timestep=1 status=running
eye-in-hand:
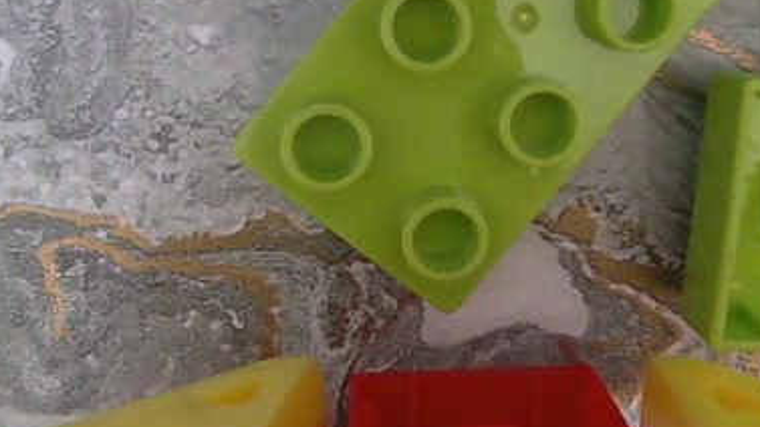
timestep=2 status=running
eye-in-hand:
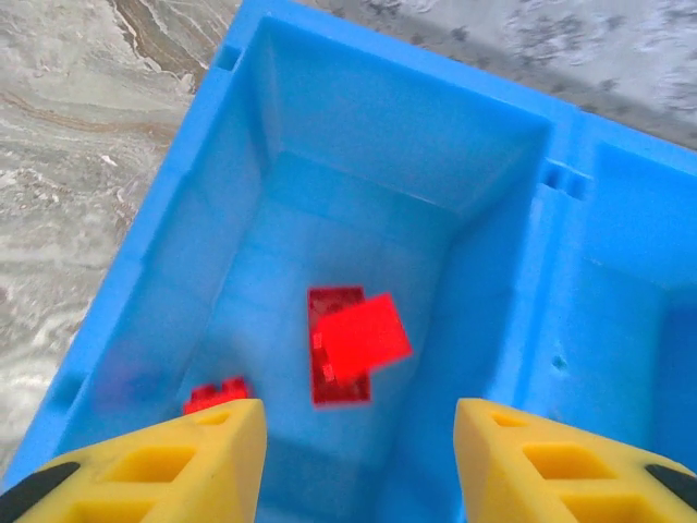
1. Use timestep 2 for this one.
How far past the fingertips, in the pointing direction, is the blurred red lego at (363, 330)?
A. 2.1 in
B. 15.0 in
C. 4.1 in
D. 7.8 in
C.
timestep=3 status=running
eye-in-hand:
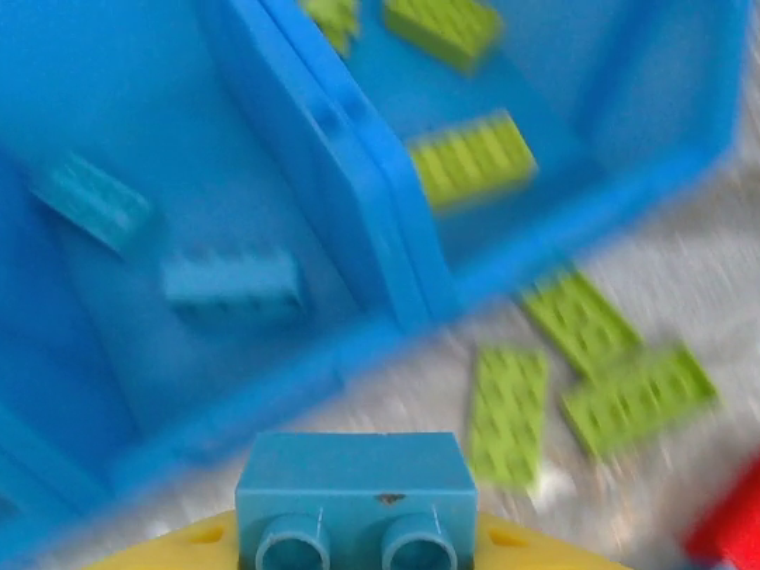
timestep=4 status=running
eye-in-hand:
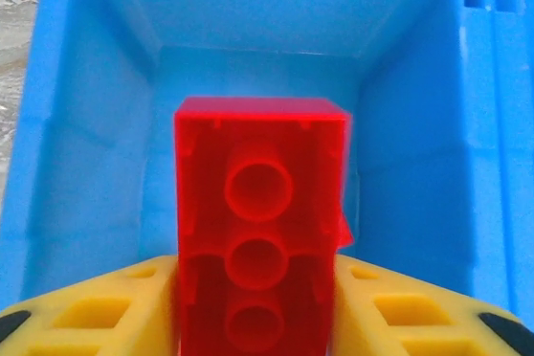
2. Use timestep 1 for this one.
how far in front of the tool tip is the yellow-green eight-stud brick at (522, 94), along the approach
0.3 in
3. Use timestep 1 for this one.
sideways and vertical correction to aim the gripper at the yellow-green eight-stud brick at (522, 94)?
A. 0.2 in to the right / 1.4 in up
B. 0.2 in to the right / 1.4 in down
A.
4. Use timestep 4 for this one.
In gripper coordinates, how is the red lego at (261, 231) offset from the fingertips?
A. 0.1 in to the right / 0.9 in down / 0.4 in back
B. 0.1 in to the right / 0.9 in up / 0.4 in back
B.
